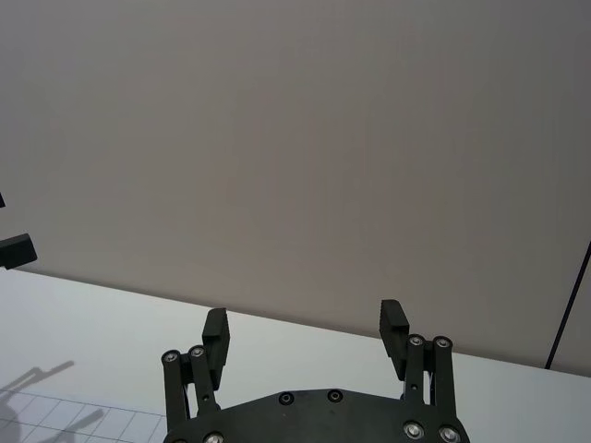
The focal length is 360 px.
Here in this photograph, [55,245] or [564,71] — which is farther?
[55,245]

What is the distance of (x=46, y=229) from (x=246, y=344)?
1.061 feet

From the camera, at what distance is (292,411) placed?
0.312 ft

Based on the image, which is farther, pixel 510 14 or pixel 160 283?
pixel 160 283

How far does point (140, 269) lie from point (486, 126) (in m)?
0.44

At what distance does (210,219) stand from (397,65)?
0.26 m

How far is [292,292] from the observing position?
1.452ft

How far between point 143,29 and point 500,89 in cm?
35.1

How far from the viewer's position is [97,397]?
0.34m

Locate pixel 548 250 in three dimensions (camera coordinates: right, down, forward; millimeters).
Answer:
(252, 29, 360)

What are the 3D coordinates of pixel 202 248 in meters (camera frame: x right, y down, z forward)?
(-0.117, 0.033, 0.449)

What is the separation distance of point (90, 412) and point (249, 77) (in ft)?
1.14

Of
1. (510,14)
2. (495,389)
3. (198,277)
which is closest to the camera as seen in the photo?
(510,14)

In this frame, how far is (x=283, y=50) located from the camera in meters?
0.34

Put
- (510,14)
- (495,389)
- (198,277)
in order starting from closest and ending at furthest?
(510,14), (495,389), (198,277)

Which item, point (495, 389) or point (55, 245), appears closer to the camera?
point (495, 389)

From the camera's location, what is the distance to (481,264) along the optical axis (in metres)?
0.38

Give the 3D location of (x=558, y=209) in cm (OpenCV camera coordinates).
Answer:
(24.9, -1.2, 34.3)

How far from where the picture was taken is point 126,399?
1.118ft

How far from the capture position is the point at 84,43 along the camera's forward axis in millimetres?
387

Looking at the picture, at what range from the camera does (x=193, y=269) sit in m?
0.46

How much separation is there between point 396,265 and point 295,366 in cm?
15.5

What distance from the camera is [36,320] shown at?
432mm
